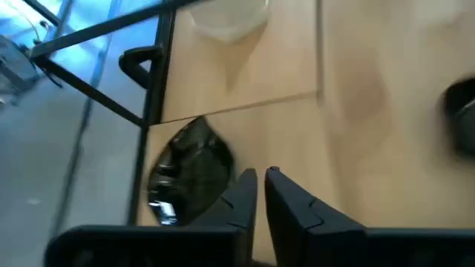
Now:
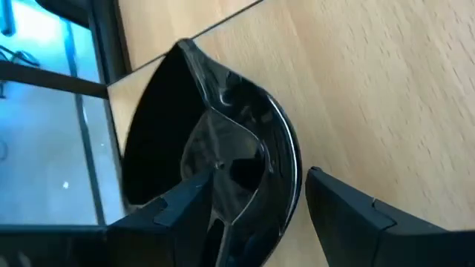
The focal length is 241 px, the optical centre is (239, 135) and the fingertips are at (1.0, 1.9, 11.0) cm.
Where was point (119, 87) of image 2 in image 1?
[155, 128]
